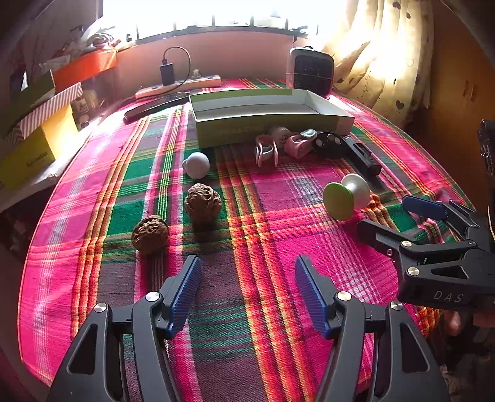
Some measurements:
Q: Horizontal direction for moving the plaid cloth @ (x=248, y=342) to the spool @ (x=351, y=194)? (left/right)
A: right
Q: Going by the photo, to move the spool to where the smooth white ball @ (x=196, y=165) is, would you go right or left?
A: left
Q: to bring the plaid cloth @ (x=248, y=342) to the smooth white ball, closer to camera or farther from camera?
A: farther
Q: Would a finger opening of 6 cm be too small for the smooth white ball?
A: No.
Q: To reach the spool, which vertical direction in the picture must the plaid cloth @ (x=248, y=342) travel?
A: up
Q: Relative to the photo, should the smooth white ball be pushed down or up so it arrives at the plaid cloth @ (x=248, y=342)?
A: down
